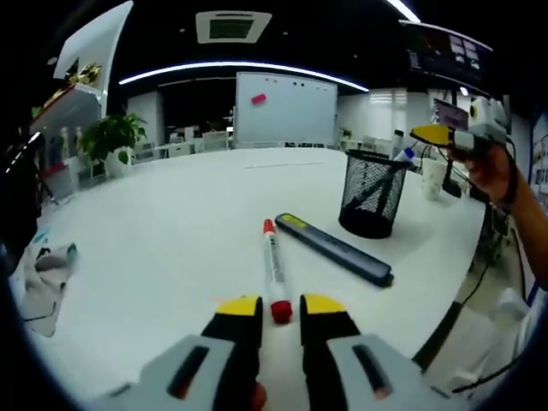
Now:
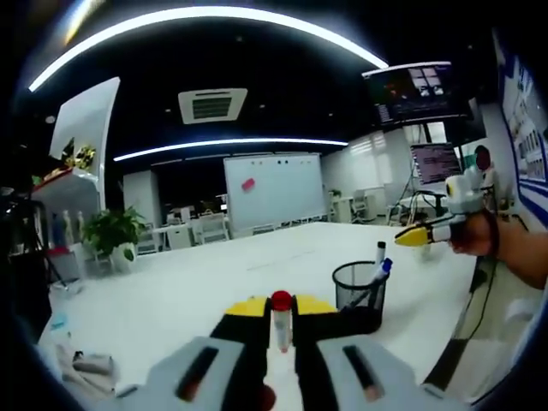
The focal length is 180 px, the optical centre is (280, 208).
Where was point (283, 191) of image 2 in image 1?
[294, 112]
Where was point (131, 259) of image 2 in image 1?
[125, 162]
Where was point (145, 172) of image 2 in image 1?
[151, 94]
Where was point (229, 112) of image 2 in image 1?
[249, 35]
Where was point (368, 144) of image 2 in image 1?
[389, 97]
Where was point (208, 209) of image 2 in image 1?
[213, 129]
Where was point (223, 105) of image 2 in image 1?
[242, 27]
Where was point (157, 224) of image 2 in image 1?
[158, 143]
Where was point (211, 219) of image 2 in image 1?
[214, 138]
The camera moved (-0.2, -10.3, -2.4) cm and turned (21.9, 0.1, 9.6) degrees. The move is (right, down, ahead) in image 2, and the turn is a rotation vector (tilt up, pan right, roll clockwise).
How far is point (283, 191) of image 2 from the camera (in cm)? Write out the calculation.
In image 1: (294, 112)
Lens distortion: too large to triangulate
Depth ≈ 155.7 cm
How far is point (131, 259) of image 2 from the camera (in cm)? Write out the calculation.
In image 1: (125, 162)
Lens distortion: too large to triangulate
Depth ≈ 56.6 cm
